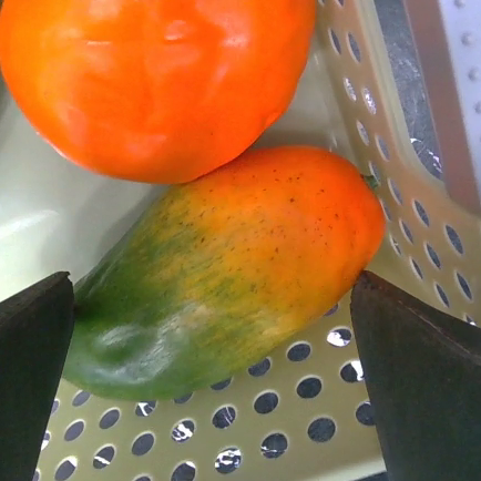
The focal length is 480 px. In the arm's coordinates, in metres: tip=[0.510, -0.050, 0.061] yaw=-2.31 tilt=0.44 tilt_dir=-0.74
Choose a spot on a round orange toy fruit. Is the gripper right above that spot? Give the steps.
Round orange toy fruit: at (153, 38)
Spot straight below the gripper: (211, 281)
Gap right in the image ≈ -0.013 m
Gap up in the image ≈ 0.072 m
Image right, in the arm's axes = (cos(yaw), sin(yaw)) = (cos(-2.31), sin(-2.31)) = (-0.674, -0.739)
Image up, in the arm's axes = (-sin(yaw), cos(yaw)) = (0.739, -0.674)
Move = gap right · image right + gap up · image up = -0.013 · (-0.674, -0.739) + 0.072 · (0.739, -0.674) = (0.062, -0.039) m
Target = tip + move = (0.510, -0.050) + (0.062, -0.039) = (0.572, -0.089) m
Length of the move = √(0.062² + (-0.039)²) = 0.073 m
Lined up (within 0.02 m)? 0.073 ≥ 0.02, so no
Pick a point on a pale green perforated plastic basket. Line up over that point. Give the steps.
Pale green perforated plastic basket: at (39, 217)
Spot straight below the gripper: (211, 281)
Gap right in the image ≈ -0.064 m
Gap up in the image ≈ 0.005 m
Image right, in the arm's axes = (cos(yaw), sin(yaw)) = (cos(-2.31), sin(-2.31)) = (-0.674, -0.739)
Image up, in the arm's axes = (-sin(yaw), cos(yaw)) = (0.739, -0.674)
Move = gap right · image right + gap up · image up = -0.064 · (-0.674, -0.739) + 0.005 · (0.739, -0.674) = (0.047, 0.044) m
Target = tip + move = (0.510, -0.050) + (0.047, 0.044) = (0.557, -0.006) m
Length of the move = √(0.047² + 0.044²) = 0.064 m
Lined up to begin with (within 0.02 m)? 0.064 ≥ 0.02, so no
